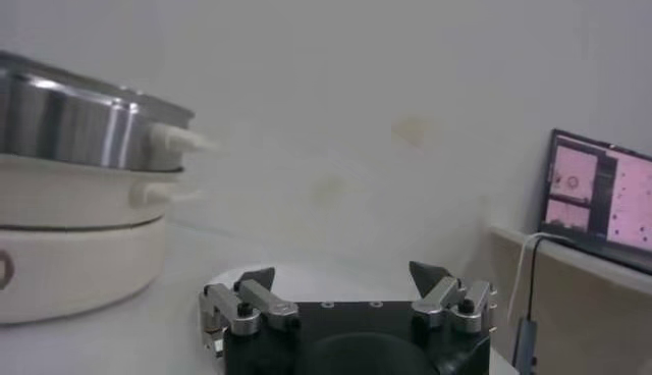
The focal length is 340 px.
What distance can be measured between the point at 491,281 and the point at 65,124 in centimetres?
86.0

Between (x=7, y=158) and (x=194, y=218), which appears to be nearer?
(x=7, y=158)

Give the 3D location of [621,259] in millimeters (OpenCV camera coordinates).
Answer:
(498, 111, 564)

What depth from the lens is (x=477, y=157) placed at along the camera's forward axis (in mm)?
787

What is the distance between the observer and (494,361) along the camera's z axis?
1.465 feet

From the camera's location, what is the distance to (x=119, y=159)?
0.310 metres

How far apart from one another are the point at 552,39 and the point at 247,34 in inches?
28.05

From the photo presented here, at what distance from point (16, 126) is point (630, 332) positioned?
1.169m

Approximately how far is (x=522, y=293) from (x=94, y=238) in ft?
2.278

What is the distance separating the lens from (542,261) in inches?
25.65

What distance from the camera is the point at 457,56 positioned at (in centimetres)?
76.4

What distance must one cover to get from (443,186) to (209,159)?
0.530 metres

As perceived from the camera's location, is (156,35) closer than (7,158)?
No

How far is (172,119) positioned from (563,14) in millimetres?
913

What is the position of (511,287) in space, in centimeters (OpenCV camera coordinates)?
(40.1, 20.6, 72.9)

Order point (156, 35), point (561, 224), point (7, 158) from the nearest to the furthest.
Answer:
1. point (7, 158)
2. point (156, 35)
3. point (561, 224)

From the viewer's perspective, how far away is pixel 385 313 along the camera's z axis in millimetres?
159

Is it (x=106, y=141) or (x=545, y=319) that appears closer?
(x=106, y=141)

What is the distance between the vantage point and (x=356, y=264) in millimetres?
768

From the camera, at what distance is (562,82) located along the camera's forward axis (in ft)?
2.627

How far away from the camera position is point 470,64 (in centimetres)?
76.9

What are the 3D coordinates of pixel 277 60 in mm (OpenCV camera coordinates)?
(-110, -287, 723)

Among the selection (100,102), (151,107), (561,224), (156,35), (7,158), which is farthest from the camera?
(561,224)
